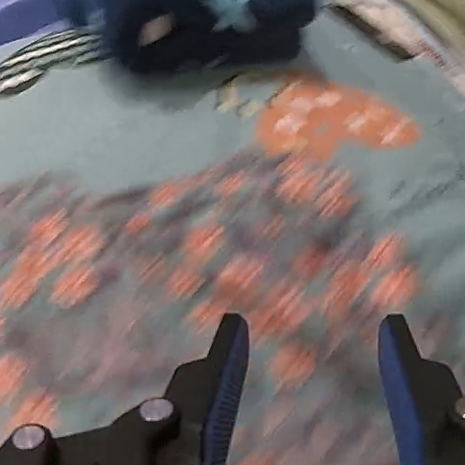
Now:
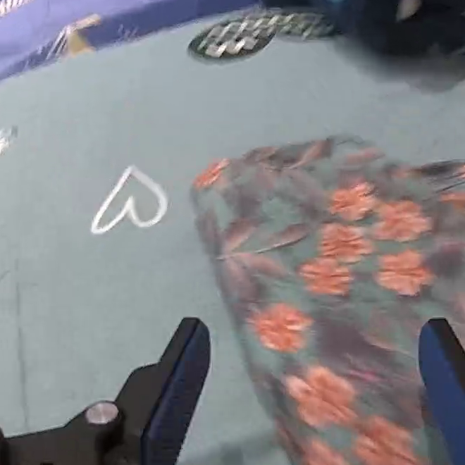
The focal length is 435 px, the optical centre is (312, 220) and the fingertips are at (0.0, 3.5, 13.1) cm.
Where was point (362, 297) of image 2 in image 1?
[34, 310]
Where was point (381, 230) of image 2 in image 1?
[61, 254]
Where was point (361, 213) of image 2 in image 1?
[49, 242]
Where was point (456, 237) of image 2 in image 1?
[117, 256]
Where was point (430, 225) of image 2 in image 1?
[99, 248]
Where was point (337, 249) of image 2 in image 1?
[25, 273]
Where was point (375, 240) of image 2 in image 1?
[54, 263]
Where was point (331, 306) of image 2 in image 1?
[11, 318]
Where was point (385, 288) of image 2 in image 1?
[52, 302]
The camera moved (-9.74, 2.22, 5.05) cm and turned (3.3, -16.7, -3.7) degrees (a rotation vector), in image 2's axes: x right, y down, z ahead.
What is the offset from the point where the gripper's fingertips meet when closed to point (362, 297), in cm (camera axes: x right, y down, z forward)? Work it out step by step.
Same point in image 1: (34, 310)
Lens distortion: too large to triangulate
Depth: about 16.0 cm
Right of the camera = (x - centre x) * depth / focal length = (362 - 312) * 16.0 / 435 = 1.8 cm
Down from the camera = (y - centre y) * depth / focal length = (297 - 220) * 16.0 / 435 = 2.8 cm
From the fingertips = (right, down, depth) - fingertips = (1.8, 2.8, 16.0) - (0.0, 3.5, 13.1) = (1.8, -0.7, 2.9) cm
Would closing now pinch that exact spot? no
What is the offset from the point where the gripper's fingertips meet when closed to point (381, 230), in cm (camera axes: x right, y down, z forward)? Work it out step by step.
Same point in image 1: (61, 254)
Lens distortion: too large to triangulate
Depth: about 18.0 cm
Right of the camera = (x - centre x) * depth / focal length = (381 - 312) * 18.0 / 435 = 2.9 cm
Down from the camera = (y - centre y) * depth / focal length = (230 - 220) * 18.0 / 435 = 0.4 cm
From the fingertips = (right, down, depth) - fingertips = (2.9, 0.4, 18.0) - (0.0, 3.5, 13.1) = (2.9, -3.1, 4.9) cm
Would closing now pinch that exact spot? no
